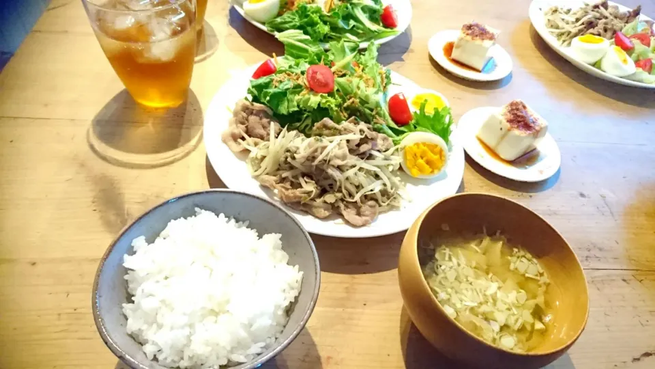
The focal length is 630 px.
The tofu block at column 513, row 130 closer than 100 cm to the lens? yep
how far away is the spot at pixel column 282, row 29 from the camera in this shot 69.8 cm
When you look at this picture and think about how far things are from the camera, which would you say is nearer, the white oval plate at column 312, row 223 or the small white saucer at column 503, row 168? the white oval plate
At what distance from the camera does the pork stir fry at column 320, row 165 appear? 54.6 cm
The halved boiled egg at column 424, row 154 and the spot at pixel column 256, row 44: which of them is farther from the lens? the spot at pixel column 256, row 44
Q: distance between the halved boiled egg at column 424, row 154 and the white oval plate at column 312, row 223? 12.9 cm
